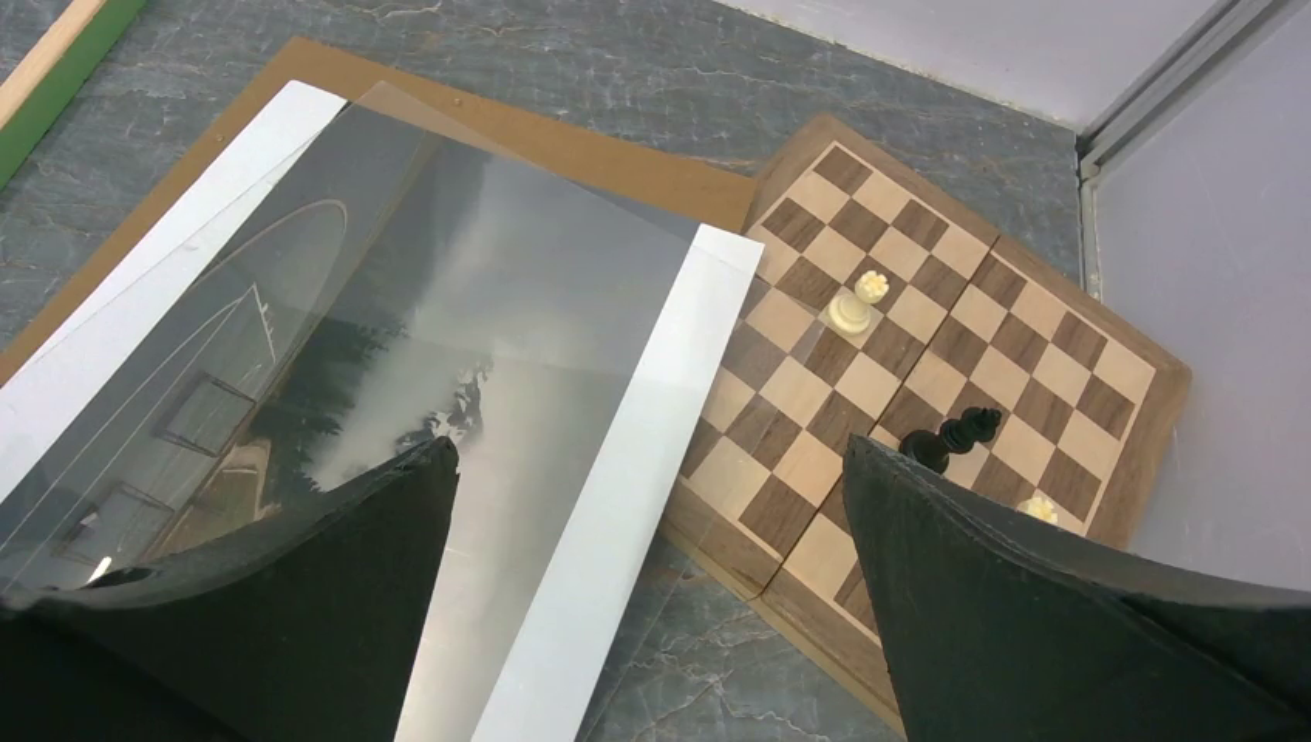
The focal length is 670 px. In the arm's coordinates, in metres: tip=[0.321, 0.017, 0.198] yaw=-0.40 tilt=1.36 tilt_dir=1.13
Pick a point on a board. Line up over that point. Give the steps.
Board: at (990, 336)
Going straight down, the gripper lands at: (583, 576)
Offset right in the picture ≈ 0.233 m
Offset up in the picture ≈ 0.146 m
Picture right, in the arm's axes = (cos(yaw), sin(yaw)) = (cos(-0.40), sin(-0.40)) = (0.921, -0.389)
Picture up, in the arm's axes = (-sin(yaw), cos(yaw)) = (0.389, 0.921)
Move = offset right * picture right + offset up * picture up = 0.233 * (0.921, -0.389) + 0.146 * (0.389, 0.921) = (0.271, 0.044) m
Target = tip + move = (0.321, 0.017) + (0.271, 0.044) = (0.592, 0.061) m
Length of the move = sqrt(0.271^2 + 0.044^2) = 0.275 m
Lined up before the move (within 0.02 m)? 0.275 >= 0.02, so no
